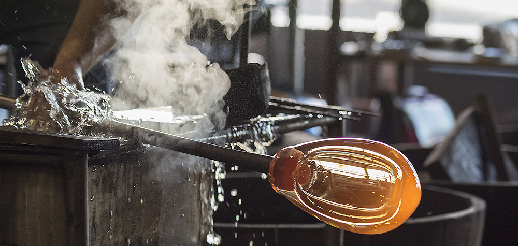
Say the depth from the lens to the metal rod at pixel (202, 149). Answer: Roughly 1.25 m from the viewpoint.
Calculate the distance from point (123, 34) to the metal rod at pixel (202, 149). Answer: roughly 0.48 m
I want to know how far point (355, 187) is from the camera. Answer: The depth is 1.15 m.
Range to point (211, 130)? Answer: I'd say 1.46 m.
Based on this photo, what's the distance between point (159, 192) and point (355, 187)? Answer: That's roughly 0.43 m.
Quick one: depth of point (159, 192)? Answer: Around 1.41 m.
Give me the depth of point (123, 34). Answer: 1.61 m.
